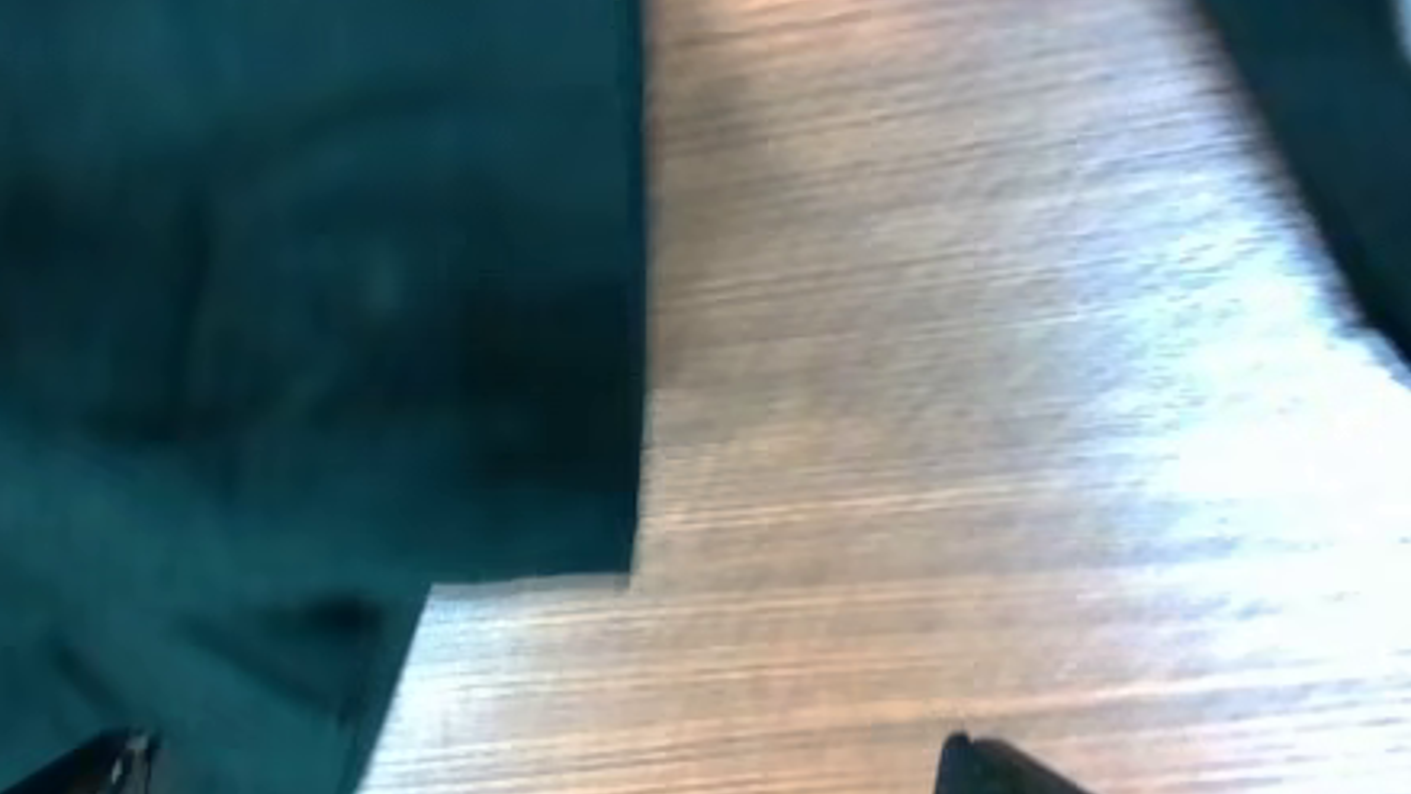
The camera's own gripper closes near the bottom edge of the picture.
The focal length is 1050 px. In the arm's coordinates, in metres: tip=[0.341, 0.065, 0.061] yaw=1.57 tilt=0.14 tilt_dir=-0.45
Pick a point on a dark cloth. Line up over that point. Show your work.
Dark cloth: pixel (88, 139)
Spot straight below the gripper: (584, 376)
Offset right in the picture ≈ -0.069 m
Offset up in the picture ≈ 0.035 m
Picture right, in the arm's axes = (cos(yaw), sin(yaw)) = (cos(1.57), sin(1.57)) = (0.001, 1.000)
Picture up, in the arm's axes = (-sin(yaw), cos(yaw)) = (-1.000, 0.001)
Move = offset right × picture right + offset up × picture up = -0.069 × (0.001, 1.000) + 0.035 × (-1.000, 0.001) = (-0.035, -0.069) m
New position = tip + move = (0.341, 0.065) + (-0.035, -0.069) = (0.306, -0.004) m
Length of the move = √((-0.035)² + (-0.069)²) = 0.077 m
Already lined up (within 0.02 m)? 0.077 ≥ 0.02, so no
